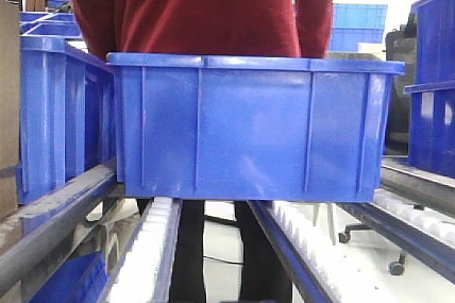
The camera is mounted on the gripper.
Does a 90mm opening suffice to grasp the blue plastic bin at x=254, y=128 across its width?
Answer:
no
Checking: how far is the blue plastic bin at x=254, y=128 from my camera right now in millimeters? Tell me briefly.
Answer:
About 636mm.
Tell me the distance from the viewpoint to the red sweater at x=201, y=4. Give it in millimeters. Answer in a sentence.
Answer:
It's 875mm away.
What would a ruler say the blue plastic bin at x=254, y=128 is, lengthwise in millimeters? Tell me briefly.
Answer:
Around 331mm, longest side.
